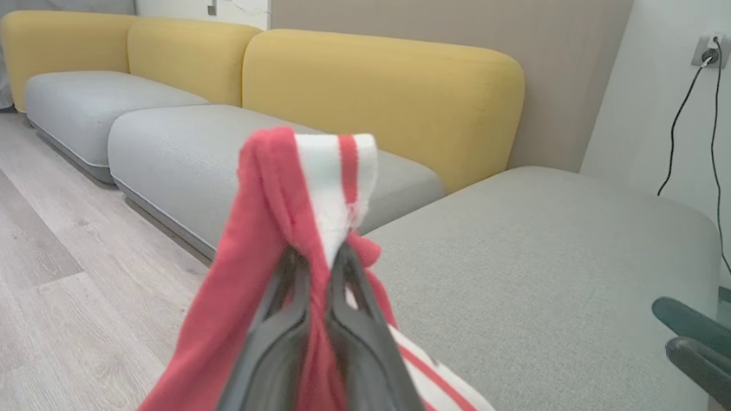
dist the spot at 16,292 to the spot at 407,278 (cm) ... 103.6
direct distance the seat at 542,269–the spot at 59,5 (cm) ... 329.5
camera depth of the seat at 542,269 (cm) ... 68.6
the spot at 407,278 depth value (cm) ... 62.6
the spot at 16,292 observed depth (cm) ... 100.4
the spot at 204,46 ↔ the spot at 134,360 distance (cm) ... 148.6
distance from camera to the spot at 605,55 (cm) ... 128.7
